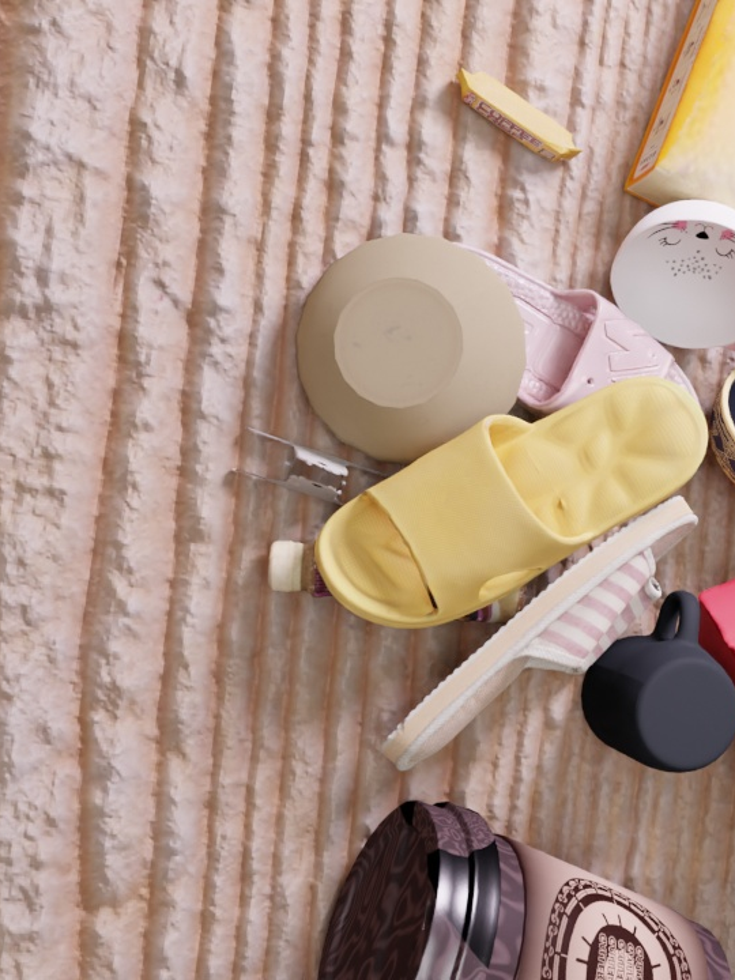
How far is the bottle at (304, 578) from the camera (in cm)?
82.0
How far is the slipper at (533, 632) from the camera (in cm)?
83.3
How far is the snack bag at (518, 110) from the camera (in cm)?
86.2
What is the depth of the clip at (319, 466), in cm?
81.1
